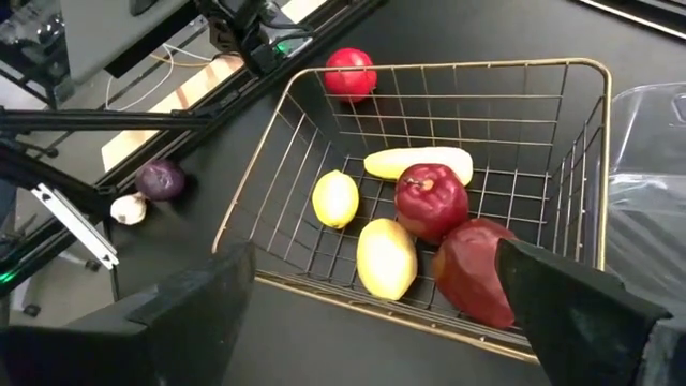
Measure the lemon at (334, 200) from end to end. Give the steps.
Real span ~ 6.0 cm
Opposite edges: (325, 223), (345, 175)
Apparent span = sqrt((345 - 325)**2 + (223 - 175)**2) = 52 px
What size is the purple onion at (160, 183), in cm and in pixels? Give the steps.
Real span ~ 6.1 cm
Opposite edges: (160, 160), (160, 201)
Apparent span = 201 - 160 = 41 px
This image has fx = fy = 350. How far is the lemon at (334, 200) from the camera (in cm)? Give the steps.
Depth = focal length * real span / apparent span = 350 * 6.0 / 52 = 40.4 cm
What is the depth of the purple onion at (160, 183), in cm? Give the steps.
Depth = focal length * real span / apparent span = 350 * 6.1 / 41 = 52.1 cm
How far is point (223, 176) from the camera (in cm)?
53.0
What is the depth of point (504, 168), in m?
0.38
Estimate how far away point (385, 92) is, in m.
0.49
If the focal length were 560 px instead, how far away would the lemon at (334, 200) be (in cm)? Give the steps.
Depth = focal length * real span / apparent span = 560 * 6.0 / 52 = 64.6 cm
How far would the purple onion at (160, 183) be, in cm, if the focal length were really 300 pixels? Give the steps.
Depth = focal length * real span / apparent span = 300 * 6.1 / 41 = 44.6 cm
